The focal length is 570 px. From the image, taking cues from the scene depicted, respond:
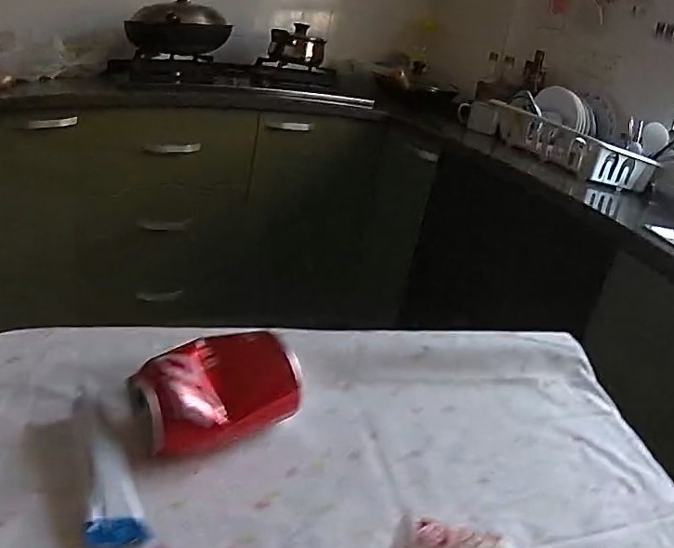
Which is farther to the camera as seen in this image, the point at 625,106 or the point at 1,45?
the point at 625,106

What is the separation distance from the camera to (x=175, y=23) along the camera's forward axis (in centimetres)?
145.0

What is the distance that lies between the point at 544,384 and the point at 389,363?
17.0 centimetres

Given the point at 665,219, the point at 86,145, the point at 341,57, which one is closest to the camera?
the point at 665,219

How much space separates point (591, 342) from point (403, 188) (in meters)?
0.74

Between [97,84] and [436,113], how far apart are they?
3.439ft

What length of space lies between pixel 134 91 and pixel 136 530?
1.30 meters

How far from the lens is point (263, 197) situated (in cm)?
162.9

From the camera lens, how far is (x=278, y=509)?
0.33 m

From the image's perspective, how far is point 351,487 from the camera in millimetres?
365

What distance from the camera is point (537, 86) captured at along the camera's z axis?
176.3cm

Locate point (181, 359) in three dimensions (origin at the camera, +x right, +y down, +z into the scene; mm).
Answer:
(-101, 54, 362)

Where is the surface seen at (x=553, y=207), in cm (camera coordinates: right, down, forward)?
(45.8, -15.7, 116.5)

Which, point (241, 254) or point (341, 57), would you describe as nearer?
point (241, 254)

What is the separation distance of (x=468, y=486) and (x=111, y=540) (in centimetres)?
25.1

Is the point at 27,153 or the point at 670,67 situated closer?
the point at 27,153

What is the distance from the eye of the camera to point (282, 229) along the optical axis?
5.562 ft

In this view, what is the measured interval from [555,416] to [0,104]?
135.9 centimetres

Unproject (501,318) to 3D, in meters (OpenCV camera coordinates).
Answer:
(0.385, 0.095, 1.308)

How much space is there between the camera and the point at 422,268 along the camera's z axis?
157.1 centimetres

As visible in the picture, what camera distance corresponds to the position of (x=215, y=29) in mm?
1545

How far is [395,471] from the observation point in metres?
0.39

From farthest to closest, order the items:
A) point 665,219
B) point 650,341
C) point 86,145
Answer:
point 86,145
point 665,219
point 650,341
